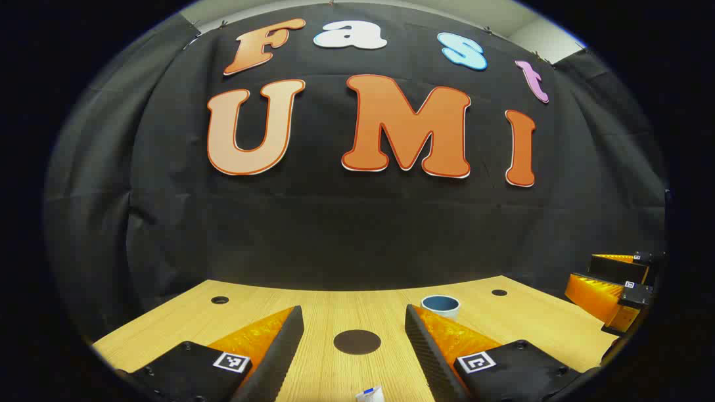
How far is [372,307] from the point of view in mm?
389

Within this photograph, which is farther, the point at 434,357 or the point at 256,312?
the point at 256,312

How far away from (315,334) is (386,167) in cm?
41.9

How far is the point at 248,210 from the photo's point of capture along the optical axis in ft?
1.484

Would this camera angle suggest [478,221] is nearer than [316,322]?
No

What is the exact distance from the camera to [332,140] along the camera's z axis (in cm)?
47.1

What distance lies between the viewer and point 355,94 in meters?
0.487

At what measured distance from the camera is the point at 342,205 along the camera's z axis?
47.3 cm

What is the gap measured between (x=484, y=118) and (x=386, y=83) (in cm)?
32.8

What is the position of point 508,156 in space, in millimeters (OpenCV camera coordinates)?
(483, -176, 534)

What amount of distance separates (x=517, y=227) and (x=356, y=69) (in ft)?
2.372

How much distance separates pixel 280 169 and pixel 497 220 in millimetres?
609

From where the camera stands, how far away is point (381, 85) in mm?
488

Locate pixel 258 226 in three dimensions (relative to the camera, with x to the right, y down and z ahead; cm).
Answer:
(-23.3, 6.4, 45.4)

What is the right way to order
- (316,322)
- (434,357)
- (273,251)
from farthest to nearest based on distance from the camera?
1. (273,251)
2. (316,322)
3. (434,357)

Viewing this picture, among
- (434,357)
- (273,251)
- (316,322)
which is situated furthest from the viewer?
(273,251)

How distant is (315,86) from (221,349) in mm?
603

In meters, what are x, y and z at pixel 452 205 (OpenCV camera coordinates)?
(0.244, 0.010, 0.501)

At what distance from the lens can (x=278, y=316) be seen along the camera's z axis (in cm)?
10.5

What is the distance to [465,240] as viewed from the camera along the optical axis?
0.502 metres

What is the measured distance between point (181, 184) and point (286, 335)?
595 millimetres

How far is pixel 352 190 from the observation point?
47.4 centimetres

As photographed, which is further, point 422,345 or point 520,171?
point 520,171
